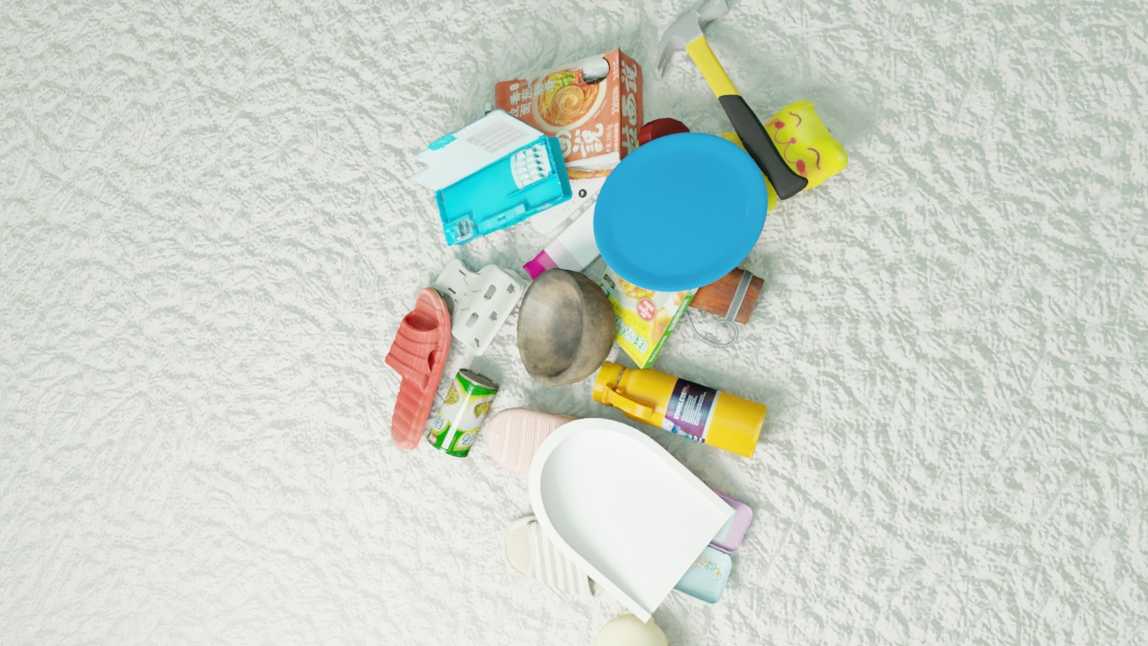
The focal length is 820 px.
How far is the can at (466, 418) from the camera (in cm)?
121.6
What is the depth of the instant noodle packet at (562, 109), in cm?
118.2
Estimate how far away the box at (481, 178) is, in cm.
116.0
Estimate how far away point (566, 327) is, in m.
1.11
